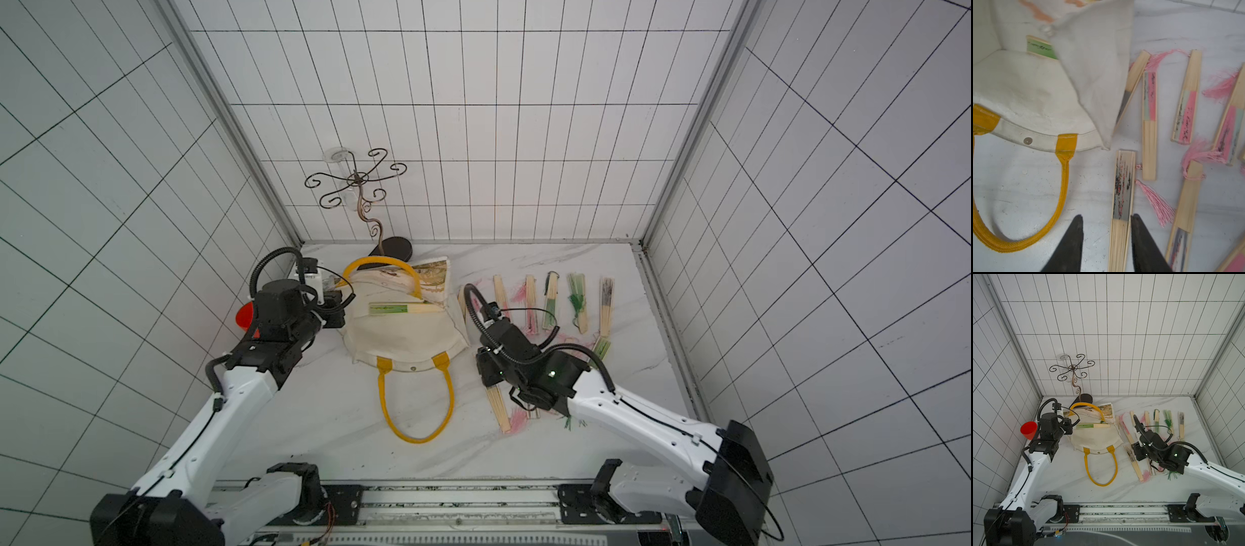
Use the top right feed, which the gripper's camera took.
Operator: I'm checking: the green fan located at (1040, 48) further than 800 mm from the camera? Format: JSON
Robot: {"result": false}
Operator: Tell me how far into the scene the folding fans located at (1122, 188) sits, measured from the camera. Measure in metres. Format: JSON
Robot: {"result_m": 0.26}
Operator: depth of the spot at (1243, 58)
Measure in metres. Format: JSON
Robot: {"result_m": 0.33}
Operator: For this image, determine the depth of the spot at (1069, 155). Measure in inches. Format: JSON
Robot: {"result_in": 10}
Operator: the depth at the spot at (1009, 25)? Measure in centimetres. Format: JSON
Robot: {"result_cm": 30}
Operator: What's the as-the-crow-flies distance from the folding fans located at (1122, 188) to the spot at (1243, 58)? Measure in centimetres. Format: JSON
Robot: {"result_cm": 37}
